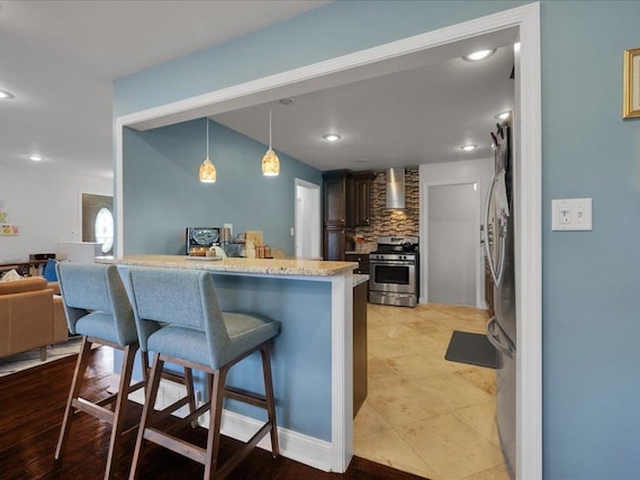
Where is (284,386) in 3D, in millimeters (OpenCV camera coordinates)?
(-205, 833, 1772)

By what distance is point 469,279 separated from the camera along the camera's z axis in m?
5.25

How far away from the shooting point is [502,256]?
5.31 ft

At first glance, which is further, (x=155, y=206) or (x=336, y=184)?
(x=336, y=184)

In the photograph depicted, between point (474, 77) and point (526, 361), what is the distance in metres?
2.12

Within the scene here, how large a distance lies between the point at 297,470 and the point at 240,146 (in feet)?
10.6

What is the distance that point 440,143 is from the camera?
13.5 ft

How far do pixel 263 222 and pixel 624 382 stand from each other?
3.65 metres

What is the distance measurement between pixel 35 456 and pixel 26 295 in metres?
1.81

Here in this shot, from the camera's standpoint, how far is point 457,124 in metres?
3.41

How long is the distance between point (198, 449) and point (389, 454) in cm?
103

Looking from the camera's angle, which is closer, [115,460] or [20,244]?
[115,460]

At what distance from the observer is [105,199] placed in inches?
291

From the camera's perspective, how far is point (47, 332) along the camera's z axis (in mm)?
3053

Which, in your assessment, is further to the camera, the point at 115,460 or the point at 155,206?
the point at 155,206

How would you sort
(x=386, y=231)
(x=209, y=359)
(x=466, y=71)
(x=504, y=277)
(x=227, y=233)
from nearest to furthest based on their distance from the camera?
(x=209, y=359) < (x=504, y=277) < (x=466, y=71) < (x=227, y=233) < (x=386, y=231)

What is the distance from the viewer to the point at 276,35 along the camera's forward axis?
1.80m

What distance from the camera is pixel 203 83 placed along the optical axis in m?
2.06

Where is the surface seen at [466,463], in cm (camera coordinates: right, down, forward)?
(78, 120, 167)

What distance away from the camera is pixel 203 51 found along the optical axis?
6.74 feet

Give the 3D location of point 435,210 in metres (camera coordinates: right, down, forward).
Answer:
(2.02, -0.51, 5.43)

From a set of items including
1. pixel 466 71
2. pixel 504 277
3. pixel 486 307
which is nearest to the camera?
pixel 504 277

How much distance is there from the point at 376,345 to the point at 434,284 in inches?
99.9
